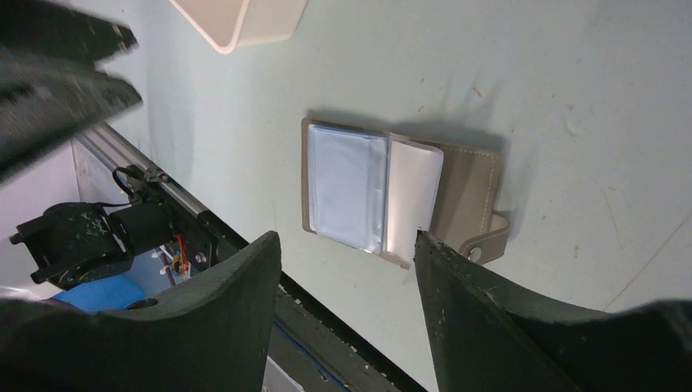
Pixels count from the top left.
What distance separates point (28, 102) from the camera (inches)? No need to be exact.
5
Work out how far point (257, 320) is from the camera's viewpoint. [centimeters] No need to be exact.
10
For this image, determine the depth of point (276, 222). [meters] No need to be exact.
0.36
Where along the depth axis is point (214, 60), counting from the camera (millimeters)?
337
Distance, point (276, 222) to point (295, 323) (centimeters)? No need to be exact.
12
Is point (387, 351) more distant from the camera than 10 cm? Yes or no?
Yes.
